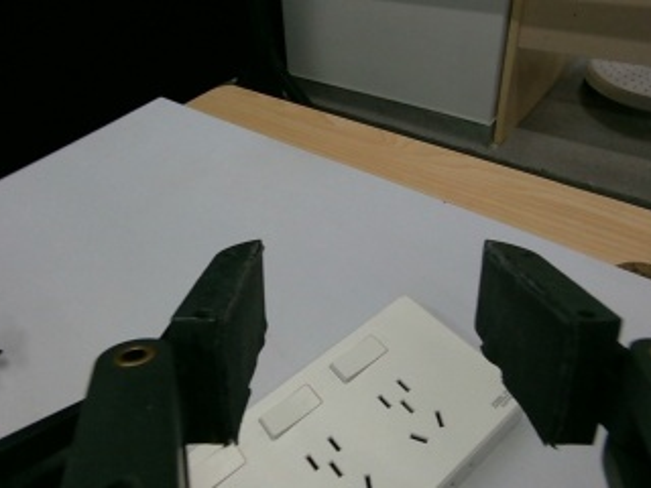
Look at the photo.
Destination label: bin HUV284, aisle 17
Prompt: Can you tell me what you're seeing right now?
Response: My two dark gripper fingers are open above a white power strip with switches and sockets, which lies on a pale surface with a wooden edge.

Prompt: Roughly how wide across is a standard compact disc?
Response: About 12 centimetres

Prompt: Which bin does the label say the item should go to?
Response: Bin HUV284

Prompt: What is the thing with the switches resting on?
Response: It is resting on the pale, flat surface of the table.

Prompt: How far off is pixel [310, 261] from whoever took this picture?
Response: roughly 12.7 inches

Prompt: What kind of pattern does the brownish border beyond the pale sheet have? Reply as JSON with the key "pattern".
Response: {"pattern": "wood grain"}

